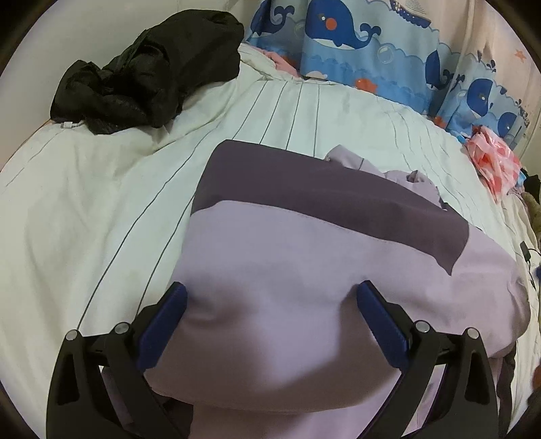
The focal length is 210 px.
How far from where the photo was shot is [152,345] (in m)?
0.06

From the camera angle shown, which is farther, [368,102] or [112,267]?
[368,102]

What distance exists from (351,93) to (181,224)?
2.327ft

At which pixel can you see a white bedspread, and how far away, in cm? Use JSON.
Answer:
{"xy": [101, 203], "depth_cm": 20.4}

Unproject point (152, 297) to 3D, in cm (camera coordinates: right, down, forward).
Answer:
(-11.2, 6.7, 16.9)

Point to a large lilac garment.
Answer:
[304,270]

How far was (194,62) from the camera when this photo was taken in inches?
12.35

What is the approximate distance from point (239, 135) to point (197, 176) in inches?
5.99

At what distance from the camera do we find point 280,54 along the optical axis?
63.5 cm

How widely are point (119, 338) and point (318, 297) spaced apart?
0.10 metres

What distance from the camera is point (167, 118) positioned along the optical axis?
32.0cm

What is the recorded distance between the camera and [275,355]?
0.10m

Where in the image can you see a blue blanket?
(372, 51)

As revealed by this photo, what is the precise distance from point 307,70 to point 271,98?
0.992 feet

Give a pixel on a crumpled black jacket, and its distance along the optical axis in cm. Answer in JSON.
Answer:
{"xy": [152, 71], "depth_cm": 23.1}

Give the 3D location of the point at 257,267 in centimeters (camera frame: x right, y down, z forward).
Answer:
(-0.7, 2.3, 11.4)

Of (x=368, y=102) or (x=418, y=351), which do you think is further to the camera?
(x=368, y=102)

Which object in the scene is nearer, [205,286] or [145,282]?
[205,286]

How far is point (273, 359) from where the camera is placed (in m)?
0.09

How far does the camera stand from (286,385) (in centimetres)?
8.8

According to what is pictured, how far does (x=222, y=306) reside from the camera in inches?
4.14
